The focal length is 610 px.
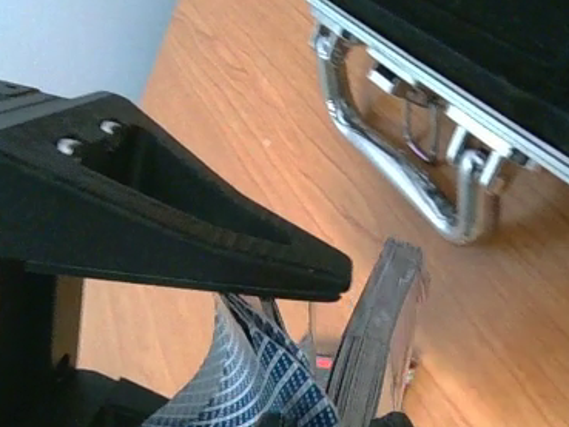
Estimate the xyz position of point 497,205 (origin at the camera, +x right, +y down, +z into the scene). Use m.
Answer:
(0.059, -0.002, 0.164)

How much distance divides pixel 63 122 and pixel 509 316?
0.13m

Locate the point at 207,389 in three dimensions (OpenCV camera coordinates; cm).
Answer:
(-1.7, 4.0, 13.8)

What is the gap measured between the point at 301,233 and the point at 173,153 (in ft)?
0.12

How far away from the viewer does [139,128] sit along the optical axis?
0.490 ft

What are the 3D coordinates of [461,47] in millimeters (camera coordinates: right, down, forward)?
(47, -44, 157)

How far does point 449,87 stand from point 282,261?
0.236ft

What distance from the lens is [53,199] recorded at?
4.25 inches

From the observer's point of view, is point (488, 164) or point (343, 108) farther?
point (343, 108)

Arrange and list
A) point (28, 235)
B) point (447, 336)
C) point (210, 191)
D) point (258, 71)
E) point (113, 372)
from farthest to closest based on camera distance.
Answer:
point (113, 372), point (258, 71), point (447, 336), point (210, 191), point (28, 235)

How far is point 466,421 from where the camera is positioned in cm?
17.6

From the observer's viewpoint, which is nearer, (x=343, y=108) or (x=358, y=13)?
(x=358, y=13)

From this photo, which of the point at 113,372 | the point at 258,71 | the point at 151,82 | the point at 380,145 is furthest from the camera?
the point at 151,82

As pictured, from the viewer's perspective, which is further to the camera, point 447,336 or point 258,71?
point 258,71

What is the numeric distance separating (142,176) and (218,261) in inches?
1.73

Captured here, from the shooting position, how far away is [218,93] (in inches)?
14.77

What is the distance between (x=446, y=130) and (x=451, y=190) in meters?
0.02

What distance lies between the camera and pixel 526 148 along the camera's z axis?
0.445 feet

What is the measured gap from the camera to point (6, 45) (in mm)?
509

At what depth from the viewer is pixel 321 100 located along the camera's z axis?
274 millimetres

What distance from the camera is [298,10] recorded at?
30.7 centimetres

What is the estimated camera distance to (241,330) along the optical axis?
0.419ft

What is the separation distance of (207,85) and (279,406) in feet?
1.03
